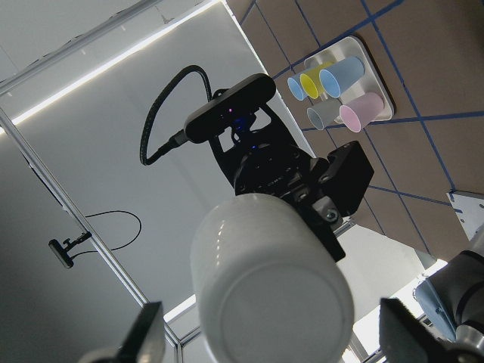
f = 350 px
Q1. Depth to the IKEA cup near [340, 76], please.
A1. 0.813 meters

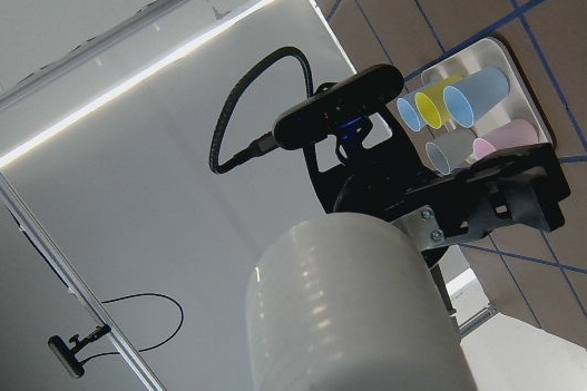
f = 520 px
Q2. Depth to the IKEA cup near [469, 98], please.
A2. 0.811 meters

